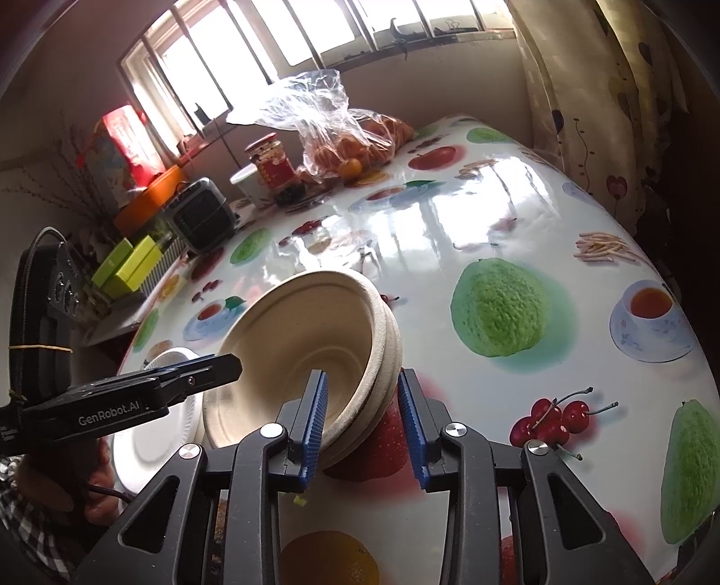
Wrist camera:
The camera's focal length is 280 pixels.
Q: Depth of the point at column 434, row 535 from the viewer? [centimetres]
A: About 10.3 cm.
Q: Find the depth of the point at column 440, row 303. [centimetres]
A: About 20.3 cm.
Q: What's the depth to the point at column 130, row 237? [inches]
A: About 26.0 in.
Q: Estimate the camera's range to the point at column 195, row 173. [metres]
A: About 0.694 m.
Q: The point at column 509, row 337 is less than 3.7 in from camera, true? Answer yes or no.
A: No.
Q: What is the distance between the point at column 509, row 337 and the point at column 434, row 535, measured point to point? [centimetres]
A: About 12.9 cm.
